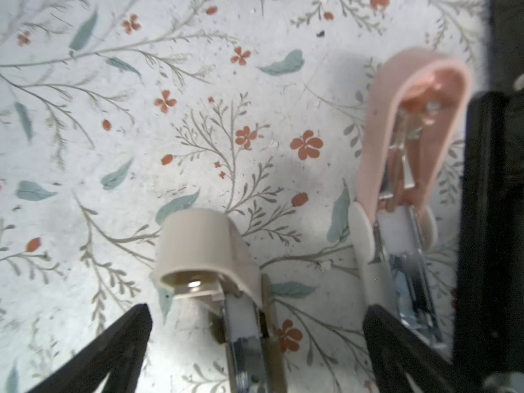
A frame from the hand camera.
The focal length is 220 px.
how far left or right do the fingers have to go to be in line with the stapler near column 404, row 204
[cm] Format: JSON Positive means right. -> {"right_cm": 6.3}
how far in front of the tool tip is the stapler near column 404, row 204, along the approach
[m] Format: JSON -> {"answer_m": 0.019}
